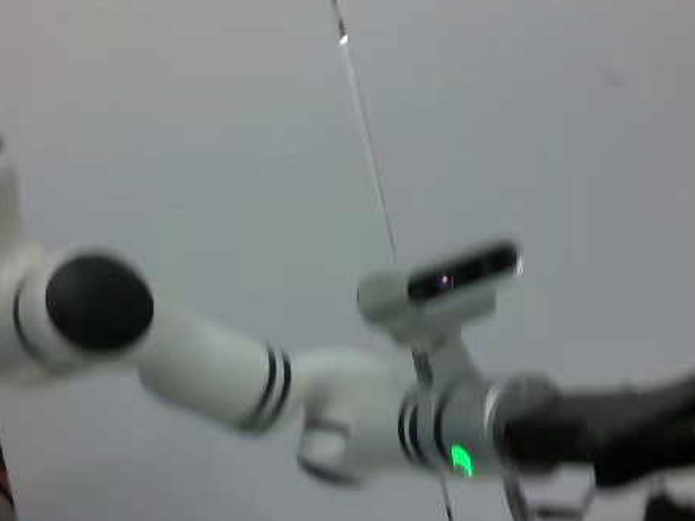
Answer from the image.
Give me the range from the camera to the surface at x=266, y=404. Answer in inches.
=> 22.6 inches
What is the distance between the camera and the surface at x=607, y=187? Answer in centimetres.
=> 89.7 centimetres
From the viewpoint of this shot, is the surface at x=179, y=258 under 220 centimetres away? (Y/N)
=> Y
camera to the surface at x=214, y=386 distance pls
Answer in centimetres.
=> 55.5 centimetres
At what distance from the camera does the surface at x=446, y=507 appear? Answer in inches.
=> 35.6 inches
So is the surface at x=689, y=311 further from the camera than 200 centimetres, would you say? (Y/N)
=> N
